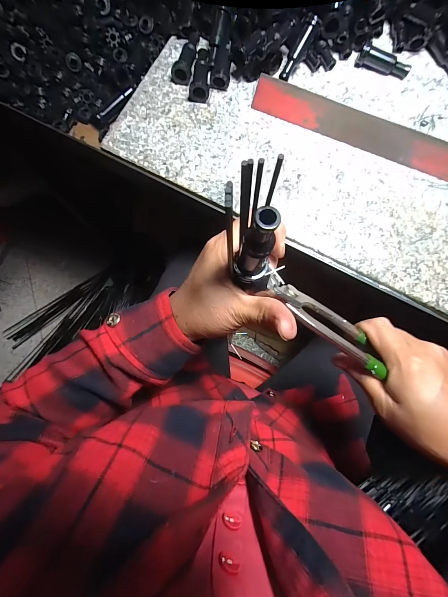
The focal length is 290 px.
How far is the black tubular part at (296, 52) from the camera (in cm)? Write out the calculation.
Endpoints: (316, 16), (282, 80)
Real size ≈ 8.9 cm
Size in pixels = √((316 − 282)² + (80 − 16)²) = 72 px
Distance = focal length × real size / size in pixels = 290 × 8.9 / 72 = 35.8 cm
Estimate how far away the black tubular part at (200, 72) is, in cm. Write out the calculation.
Endpoints: (201, 48), (198, 103)
Real size ≈ 6.7 cm
Size in pixels = √((201 − 198)² + (103 − 48)²) = 55 px
Distance = focal length × real size / size in pixels = 290 × 6.7 / 55 = 35.3 cm
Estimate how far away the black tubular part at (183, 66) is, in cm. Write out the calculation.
Endpoints: (188, 41), (178, 85)
Real size ≈ 5.5 cm
Size in pixels = √((188 − 178)² + (85 − 41)²) = 45 px
Distance = focal length × real size / size in pixels = 290 × 5.5 / 45 = 35.4 cm
